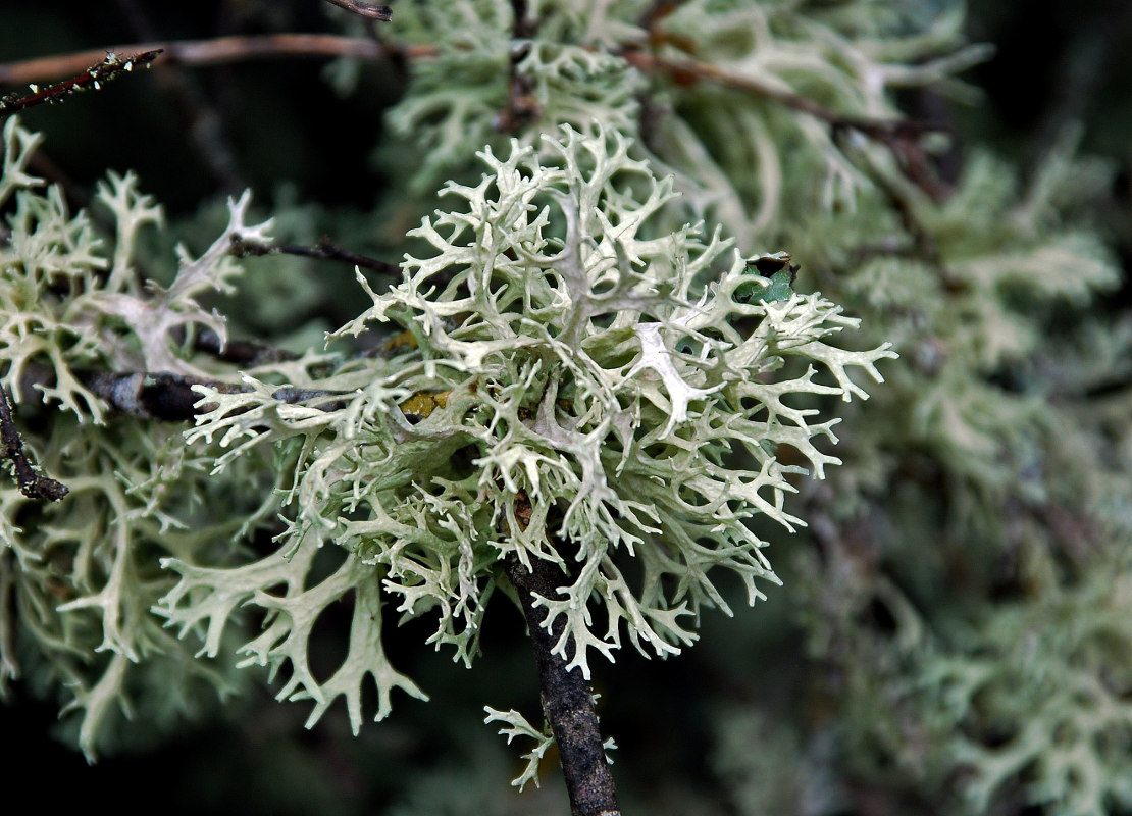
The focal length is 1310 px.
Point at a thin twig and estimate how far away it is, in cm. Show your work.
Position in the image: (775, 95)
Opposite edges: (624, 54), (943, 130)
Span in the image = sqrt((943 - 624)**2 + (130 - 54)**2) = 328 px
Real span ~ 4.1 cm
Distance from the camera = focal length * real span / span in the image = 1310 * 4.1 / 328 = 16.4 cm
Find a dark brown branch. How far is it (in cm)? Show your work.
Position in the image: (175, 394)
Opposite edges: (79, 378), (343, 403)
Span in the image = sqrt((343 - 79)**2 + (403 - 378)**2) = 265 px
Real span ~ 2.6 cm
Distance from the camera = focal length * real span / span in the image = 1310 * 2.6 / 265 = 12.9 cm
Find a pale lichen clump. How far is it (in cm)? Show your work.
Position in the image: (538, 427)
Opposite edges: (171, 620), (822, 298)
Span in the image = sqrt((822 - 171)**2 + (620 - 298)**2) = 726 px
Real span ~ 6.5 cm
Distance from the camera = focal length * real span / span in the image = 1310 * 6.5 / 726 = 11.7 cm
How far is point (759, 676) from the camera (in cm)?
22.2
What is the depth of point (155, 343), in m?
0.130
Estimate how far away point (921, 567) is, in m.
0.209
